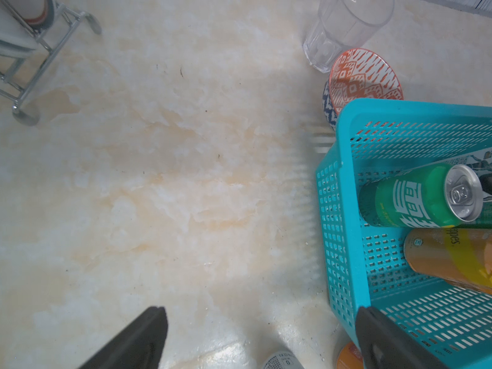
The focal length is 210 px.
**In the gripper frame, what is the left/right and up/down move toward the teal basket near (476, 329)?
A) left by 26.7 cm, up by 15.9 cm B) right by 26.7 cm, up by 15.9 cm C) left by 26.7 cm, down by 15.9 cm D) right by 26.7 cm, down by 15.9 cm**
D

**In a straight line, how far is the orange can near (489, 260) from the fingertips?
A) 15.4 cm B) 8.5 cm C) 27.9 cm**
C

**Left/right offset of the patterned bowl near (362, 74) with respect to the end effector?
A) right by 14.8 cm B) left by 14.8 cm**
A

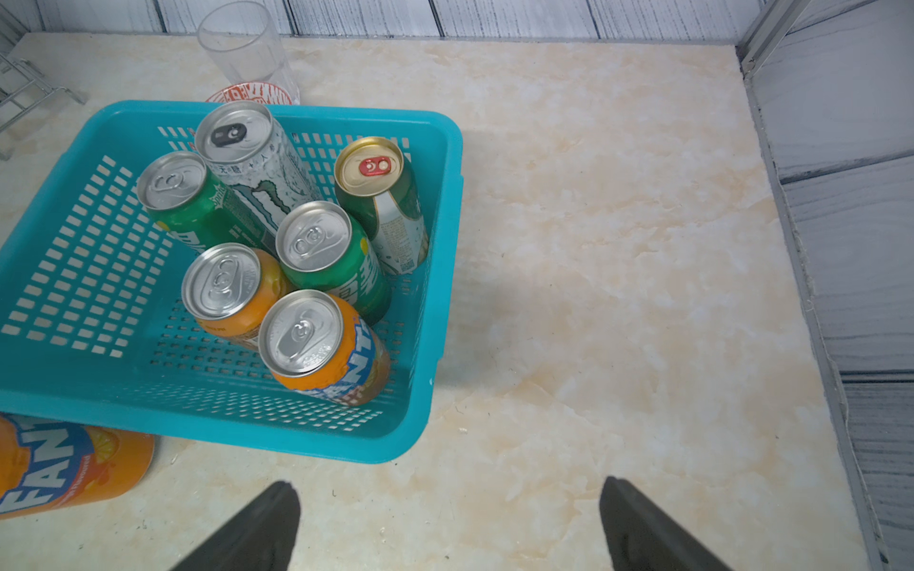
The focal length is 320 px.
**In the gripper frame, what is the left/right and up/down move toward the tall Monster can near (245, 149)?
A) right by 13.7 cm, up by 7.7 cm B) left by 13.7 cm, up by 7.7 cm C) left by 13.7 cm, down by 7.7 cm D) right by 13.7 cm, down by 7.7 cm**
B

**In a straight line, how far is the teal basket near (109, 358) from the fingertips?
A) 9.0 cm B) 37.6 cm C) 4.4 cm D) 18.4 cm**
B

